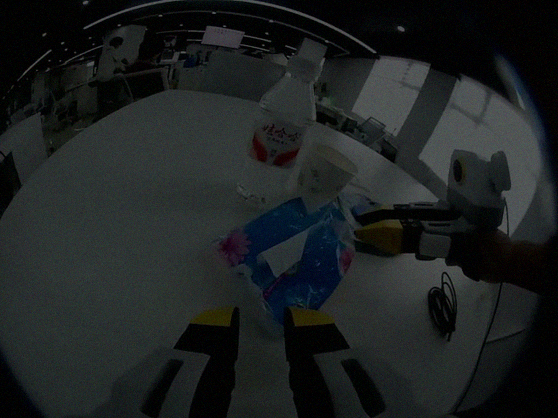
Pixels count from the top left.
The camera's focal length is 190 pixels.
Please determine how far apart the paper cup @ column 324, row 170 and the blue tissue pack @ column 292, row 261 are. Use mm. 129 mm
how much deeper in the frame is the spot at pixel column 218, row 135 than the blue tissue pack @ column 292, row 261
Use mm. 186 mm
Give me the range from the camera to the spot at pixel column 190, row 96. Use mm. 519 mm
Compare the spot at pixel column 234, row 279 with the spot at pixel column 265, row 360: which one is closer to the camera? the spot at pixel column 265, row 360
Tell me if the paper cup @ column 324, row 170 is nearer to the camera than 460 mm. yep
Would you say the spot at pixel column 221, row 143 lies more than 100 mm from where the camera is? yep
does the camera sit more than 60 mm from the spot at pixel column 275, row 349 yep
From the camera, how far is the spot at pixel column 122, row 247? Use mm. 135 mm
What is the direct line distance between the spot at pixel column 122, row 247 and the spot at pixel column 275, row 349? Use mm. 167 mm
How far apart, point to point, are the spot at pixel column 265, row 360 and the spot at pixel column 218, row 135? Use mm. 360 mm
